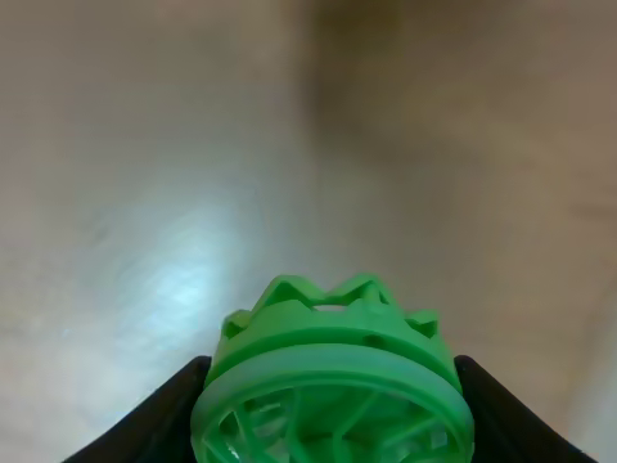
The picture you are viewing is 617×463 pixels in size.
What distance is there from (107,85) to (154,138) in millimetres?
33

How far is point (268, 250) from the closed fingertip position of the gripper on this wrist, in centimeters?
14.2

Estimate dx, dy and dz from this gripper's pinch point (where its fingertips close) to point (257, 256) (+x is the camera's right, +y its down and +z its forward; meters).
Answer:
(-0.031, -0.020, 0.138)

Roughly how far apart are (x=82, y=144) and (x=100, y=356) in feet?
0.391

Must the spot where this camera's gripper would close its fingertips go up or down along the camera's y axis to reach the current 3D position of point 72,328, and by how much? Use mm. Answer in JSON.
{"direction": "down", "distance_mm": 20}

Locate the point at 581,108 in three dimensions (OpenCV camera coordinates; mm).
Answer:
(151, -68, 223)

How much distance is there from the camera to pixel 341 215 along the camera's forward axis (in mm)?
230

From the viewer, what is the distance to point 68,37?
202mm

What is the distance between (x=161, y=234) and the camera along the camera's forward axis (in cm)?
22.7

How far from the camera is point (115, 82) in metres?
0.208

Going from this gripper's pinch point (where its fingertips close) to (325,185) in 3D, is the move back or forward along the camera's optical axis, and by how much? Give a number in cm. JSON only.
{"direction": "forward", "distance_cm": 13.1}

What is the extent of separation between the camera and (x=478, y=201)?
0.233m

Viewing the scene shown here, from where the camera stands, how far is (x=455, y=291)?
9.68 inches

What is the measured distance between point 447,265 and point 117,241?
0.607 feet

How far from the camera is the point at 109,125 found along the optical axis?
0.212 metres

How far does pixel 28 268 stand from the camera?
0.227 metres

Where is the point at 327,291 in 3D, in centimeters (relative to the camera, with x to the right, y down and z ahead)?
(1.1, 3.4, 23.7)

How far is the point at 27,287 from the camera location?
0.754ft

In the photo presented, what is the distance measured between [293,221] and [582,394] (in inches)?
8.24

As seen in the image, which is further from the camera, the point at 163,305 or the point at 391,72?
the point at 163,305

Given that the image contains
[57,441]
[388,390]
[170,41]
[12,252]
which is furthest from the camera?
[57,441]

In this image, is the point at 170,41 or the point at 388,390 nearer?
the point at 388,390

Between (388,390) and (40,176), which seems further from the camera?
(40,176)

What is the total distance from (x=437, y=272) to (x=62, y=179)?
0.209 meters

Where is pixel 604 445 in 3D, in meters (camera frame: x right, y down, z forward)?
(0.166, 0.120, 0.224)

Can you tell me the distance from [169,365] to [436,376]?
20.8 cm

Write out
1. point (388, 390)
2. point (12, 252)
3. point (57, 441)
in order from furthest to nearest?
point (57, 441), point (12, 252), point (388, 390)
